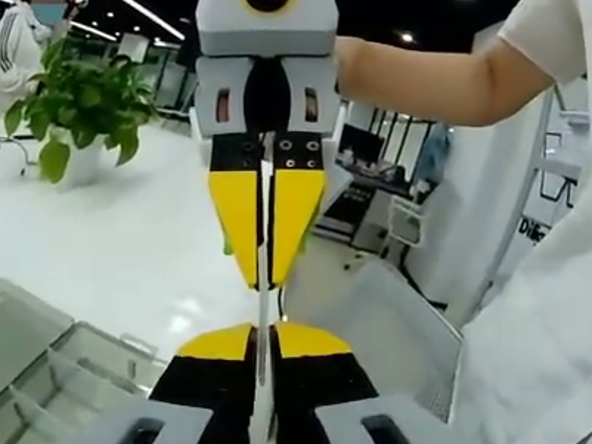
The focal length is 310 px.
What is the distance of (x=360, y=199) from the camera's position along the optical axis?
2.936 m

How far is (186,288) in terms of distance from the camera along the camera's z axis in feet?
1.338

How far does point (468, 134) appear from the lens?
2.279 m

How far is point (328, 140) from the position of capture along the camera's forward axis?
13.7 centimetres

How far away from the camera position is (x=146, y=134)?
1369 mm

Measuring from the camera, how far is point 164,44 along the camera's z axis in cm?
406.4

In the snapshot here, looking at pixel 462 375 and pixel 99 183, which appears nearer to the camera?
pixel 462 375

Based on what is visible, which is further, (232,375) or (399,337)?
(399,337)

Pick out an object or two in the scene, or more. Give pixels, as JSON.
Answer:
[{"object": "box", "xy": [18, 366]}, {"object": "thin clear divider", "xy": [262, 307]}]

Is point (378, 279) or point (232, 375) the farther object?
point (378, 279)

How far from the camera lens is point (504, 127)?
5.964ft

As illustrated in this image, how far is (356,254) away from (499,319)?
2729 mm

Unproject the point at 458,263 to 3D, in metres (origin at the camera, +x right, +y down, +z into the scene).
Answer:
(1.161, 0.318, 1.998)

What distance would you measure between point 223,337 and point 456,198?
253.0cm

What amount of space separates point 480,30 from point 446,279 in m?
2.709

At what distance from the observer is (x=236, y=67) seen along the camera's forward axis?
0.500 feet

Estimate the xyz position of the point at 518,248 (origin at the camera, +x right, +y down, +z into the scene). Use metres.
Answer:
(1.011, 0.150, 1.141)

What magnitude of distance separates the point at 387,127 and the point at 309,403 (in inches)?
182.02
